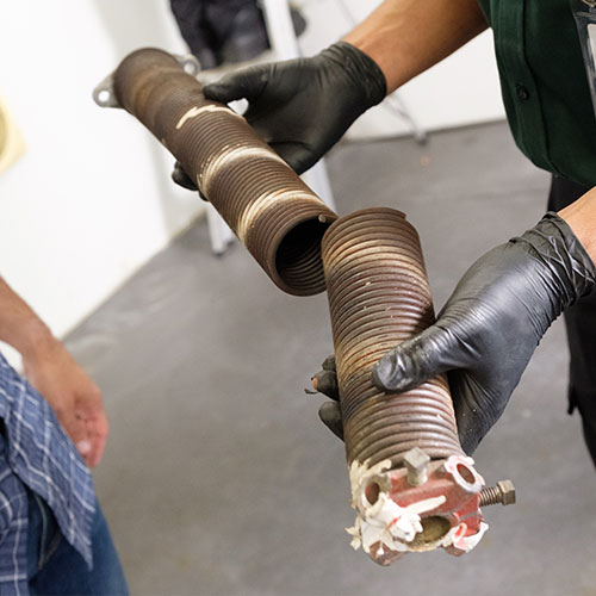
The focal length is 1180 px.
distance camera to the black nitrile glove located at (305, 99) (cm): 98
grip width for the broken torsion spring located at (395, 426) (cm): 6
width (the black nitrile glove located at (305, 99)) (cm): 8
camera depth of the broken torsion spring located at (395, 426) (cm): 67
